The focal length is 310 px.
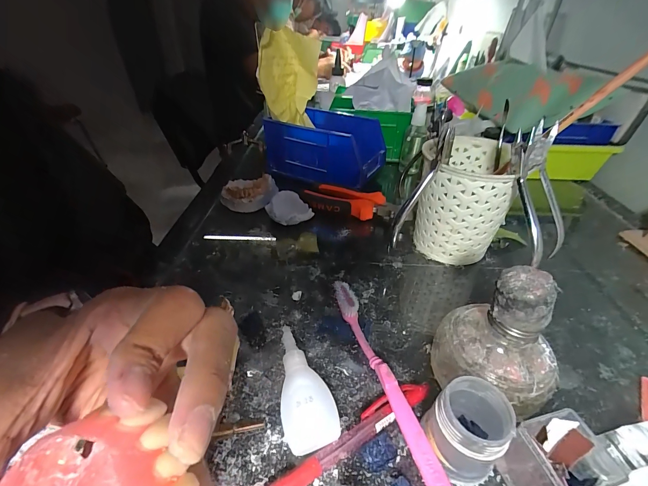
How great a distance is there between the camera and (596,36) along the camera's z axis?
0.572 metres

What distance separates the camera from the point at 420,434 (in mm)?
188

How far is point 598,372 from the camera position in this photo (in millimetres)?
240

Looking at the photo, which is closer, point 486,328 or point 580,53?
point 486,328

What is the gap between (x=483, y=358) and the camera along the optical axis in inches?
7.69

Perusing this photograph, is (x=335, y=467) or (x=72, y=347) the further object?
(x=335, y=467)

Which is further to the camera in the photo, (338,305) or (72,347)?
(338,305)

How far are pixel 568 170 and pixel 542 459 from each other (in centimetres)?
49.9

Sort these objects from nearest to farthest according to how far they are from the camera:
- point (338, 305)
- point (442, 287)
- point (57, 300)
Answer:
point (57, 300), point (338, 305), point (442, 287)

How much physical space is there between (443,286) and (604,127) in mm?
379

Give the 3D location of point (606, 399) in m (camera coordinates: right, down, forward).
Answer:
(0.207, 0.114, 0.223)

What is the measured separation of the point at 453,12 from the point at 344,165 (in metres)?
1.332

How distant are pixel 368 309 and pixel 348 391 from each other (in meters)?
0.080

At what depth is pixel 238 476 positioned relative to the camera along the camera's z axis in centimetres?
18.2

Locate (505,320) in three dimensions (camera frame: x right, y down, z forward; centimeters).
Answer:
(11.0, 4.7, 18.5)

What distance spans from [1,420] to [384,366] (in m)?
0.193

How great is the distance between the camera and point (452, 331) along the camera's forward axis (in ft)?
0.711

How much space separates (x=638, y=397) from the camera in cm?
22.4

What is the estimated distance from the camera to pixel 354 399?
0.220 meters

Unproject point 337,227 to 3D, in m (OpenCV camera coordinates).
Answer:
(0.018, -0.020, 0.393)

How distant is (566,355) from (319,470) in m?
0.217

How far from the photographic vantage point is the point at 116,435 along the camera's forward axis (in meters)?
0.081

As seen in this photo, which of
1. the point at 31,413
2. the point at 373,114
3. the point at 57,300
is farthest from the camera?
the point at 373,114
